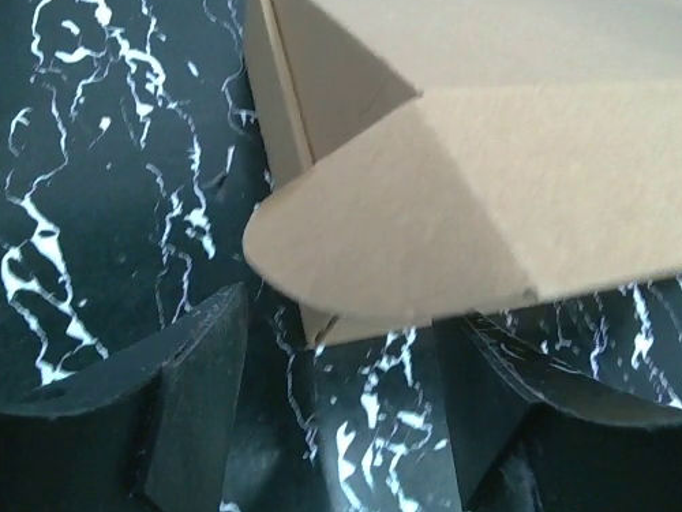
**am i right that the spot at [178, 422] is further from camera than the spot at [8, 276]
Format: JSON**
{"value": false}

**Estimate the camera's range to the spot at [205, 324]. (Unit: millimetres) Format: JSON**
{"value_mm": 115}

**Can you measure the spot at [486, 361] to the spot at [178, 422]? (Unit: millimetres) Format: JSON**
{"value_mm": 55}

